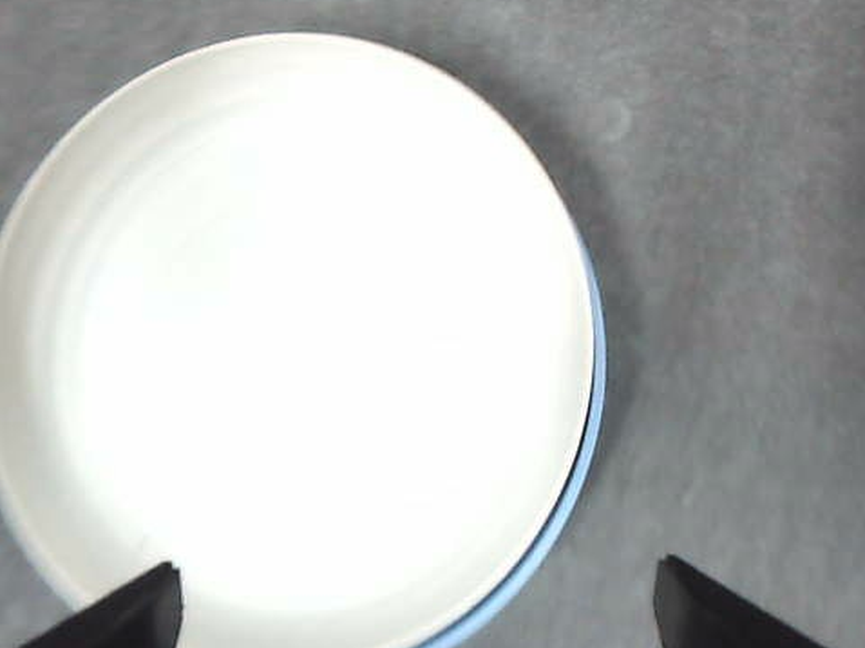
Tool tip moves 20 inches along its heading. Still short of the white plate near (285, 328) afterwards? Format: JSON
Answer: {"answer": false}
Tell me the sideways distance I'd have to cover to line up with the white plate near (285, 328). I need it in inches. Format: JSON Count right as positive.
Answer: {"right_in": -1.9}
